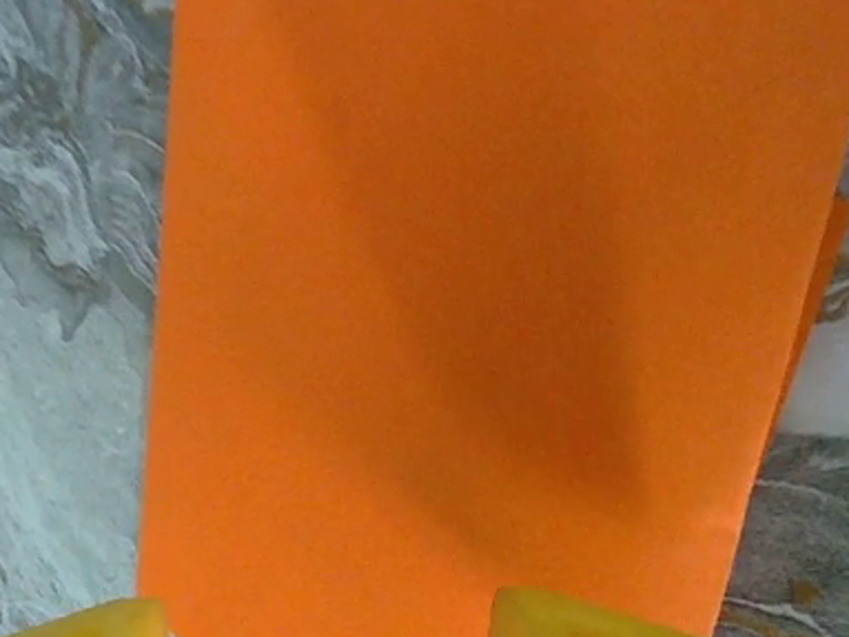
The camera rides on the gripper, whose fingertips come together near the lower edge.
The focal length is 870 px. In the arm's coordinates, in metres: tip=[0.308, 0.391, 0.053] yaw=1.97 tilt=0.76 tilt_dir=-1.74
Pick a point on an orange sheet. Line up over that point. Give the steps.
Orange sheet: pixel (524, 34)
Going straight down, the gripper lands at: (464, 561)
Offset right in the picture: about 0.011 m
Offset up in the picture: about 0.067 m
Picture right, in the arm's axes = (cos(yaw), sin(yaw)) = (cos(1.97), sin(1.97)) = (-0.389, 0.921)
Picture up, in the arm's axes = (-sin(yaw), cos(yaw)) = (-0.921, -0.389)
Move = offset right * picture right + offset up * picture up = 0.011 * (-0.389, 0.921) + 0.067 * (-0.921, -0.389) = (-0.066, -0.016) m
New position = tip + move = (0.308, 0.391) + (-0.066, -0.016) = (0.242, 0.375) m
Length of the move = sqrt((-0.066)^2 + (-0.016)^2) = 0.068 m
Already lined up (within 0.02 m)? 0.068 >= 0.02, so no
